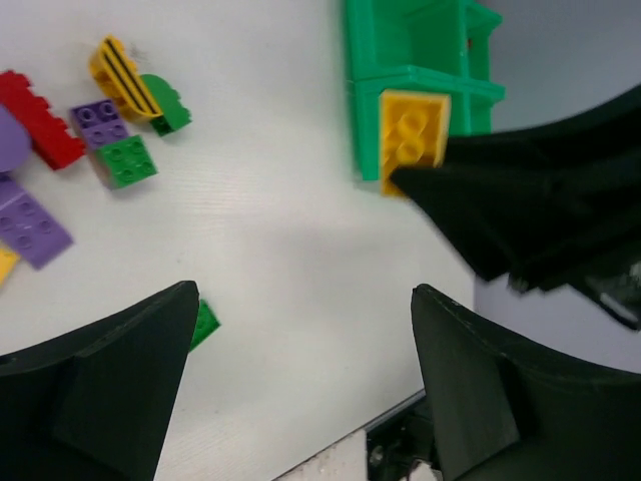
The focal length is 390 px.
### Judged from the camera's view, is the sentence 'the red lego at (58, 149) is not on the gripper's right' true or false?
true

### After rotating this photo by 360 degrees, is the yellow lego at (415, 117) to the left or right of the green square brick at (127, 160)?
right

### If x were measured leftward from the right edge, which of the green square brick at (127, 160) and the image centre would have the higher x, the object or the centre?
the object

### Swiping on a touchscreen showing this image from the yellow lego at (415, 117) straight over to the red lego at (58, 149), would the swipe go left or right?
left

